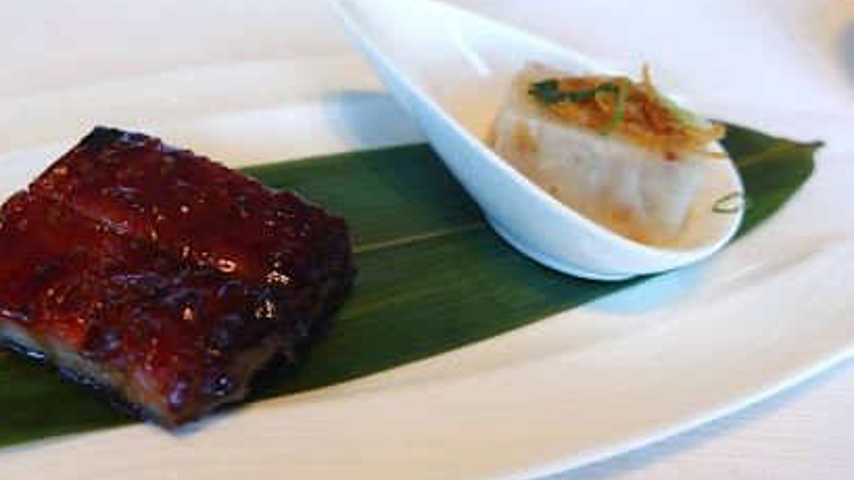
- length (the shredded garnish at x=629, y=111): 57mm.
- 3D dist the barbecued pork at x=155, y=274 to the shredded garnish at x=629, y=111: 136mm.
